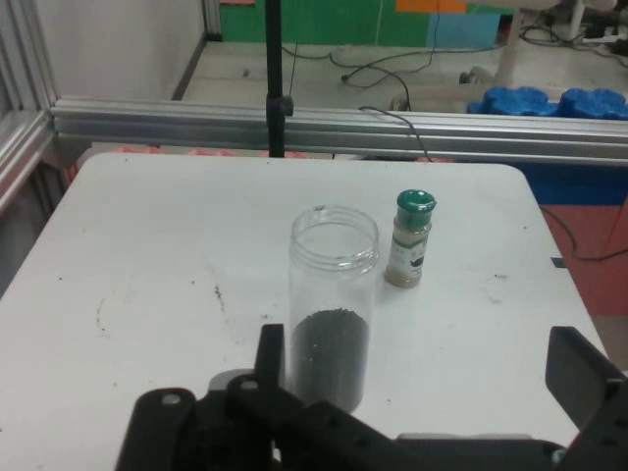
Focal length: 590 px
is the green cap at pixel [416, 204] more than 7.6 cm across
no
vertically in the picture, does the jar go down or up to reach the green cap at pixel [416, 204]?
up
